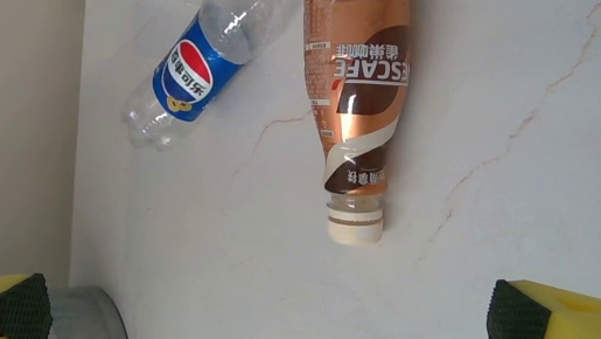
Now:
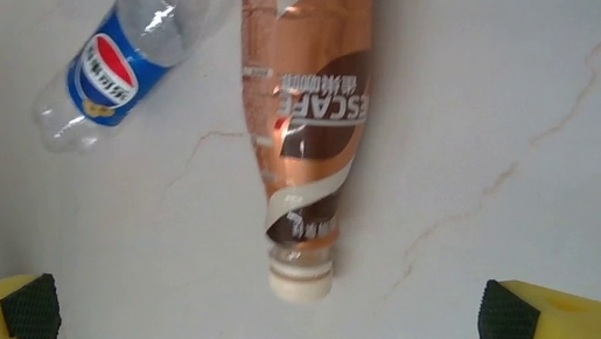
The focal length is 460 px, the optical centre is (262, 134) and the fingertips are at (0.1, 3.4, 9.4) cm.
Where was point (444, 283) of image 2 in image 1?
[481, 222]
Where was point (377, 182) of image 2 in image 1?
[420, 141]
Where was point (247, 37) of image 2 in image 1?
[309, 20]
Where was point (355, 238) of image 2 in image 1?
[402, 193]
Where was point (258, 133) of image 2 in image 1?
[318, 97]
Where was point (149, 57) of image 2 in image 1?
[225, 56]
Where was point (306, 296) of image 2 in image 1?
[360, 240]
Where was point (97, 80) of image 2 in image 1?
[180, 78]
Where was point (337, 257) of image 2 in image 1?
[386, 211]
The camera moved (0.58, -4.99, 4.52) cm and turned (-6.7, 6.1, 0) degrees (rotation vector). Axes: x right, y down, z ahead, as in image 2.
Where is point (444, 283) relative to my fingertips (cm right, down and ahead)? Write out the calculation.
In image 1: (481, 222)
Lens distortion: small
With the camera's turn undone = (481, 222) rotated by (6.7, -6.1, 0) degrees = (421, 165)
Disparity in y = 165 − 283 = -118 px
Pixels from centre = 165 − 134 = 31 px
Depth = (focal length × move down − pixels from centre × move ahead) / disparity = (460 × (-4.99) − 31 × 4.52) / (-118) = (-2295.4 − 140.12) / (-118) = -2435.52 / (-118) = 20.6 cm
Right of the camera = (x − centre x) × depth / focal length = (444 − 262) × 20.6 / 460 = 8.2 cm
Down from the camera = (y − centre y) × depth / focal length = (283 − 134) × 20.6 / 460 = 6.7 cm
Offset = (right, down, depth) − fingertips = (8.2, 6.7, 20.6) − (0.1, 3.4, 9.4) = (8.1, 3.3, 11.2) cm
If I closed now, would that point be between the fingertips? no
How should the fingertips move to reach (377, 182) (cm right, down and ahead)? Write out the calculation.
In image 1: (420, 141)
Lens distortion: small
With the camera's turn undone = (420, 141) rotated by (6.7, -6.1, 0) degrees = (368, 88)
Disparity in y = 88 − 182 = -94 px
Pixels from centre = 88 − 134 = -46 px
Depth = (focal length × move down − pixels from centre × move ahead) / disparity = (460 × (-4.99) − (-46) × 4.52) / (-94) = (-2295.4 − (-207.92)) / (-94) = -2087.48 / (-94) = 22.2 cm
Right of the camera = (x − centre x) × depth / focal length = (377 − 262) × 22.2 / 460 = 5.5 cm
Down from the camera = (y − centre y) × depth / focal length = (182 − 134) × 22.2 / 460 = 2.3 cm
Offset = (right, down, depth) − fingertips = (5.5, 2.3, 22.2) − (0.1, 3.4, 9.4) = (5.4, -1.1, 12.8) cm
If I closed now, would that point be between the fingertips? no
